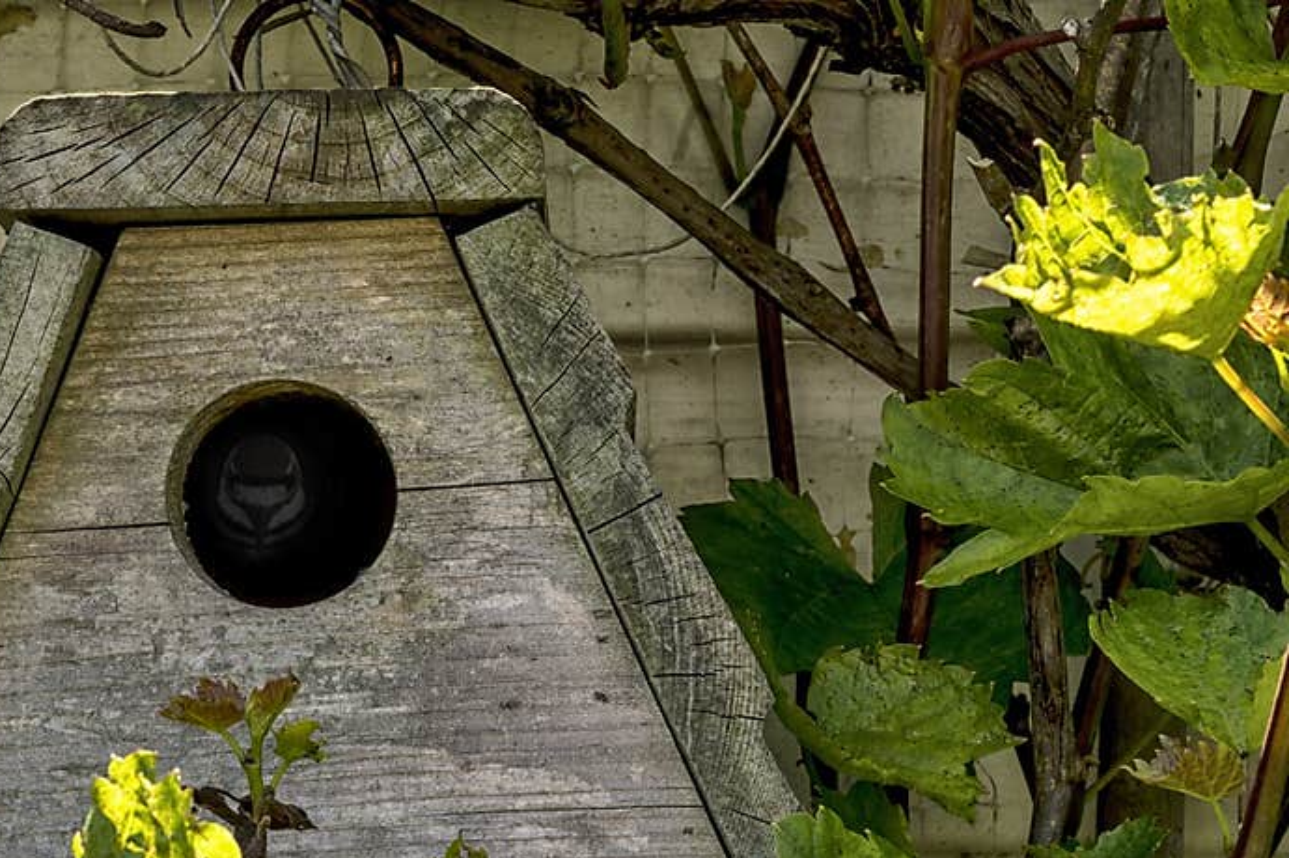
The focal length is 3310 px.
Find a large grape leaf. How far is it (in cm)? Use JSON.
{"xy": [840, 599], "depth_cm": 93.0}
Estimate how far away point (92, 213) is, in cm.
79.1
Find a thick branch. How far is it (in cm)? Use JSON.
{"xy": [1051, 705], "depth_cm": 86.8}
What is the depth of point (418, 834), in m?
0.794
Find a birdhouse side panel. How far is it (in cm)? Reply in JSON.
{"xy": [642, 551], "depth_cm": 78.6}
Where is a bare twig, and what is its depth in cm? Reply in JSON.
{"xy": [816, 176], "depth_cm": 98.9}
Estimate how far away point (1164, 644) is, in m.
0.755
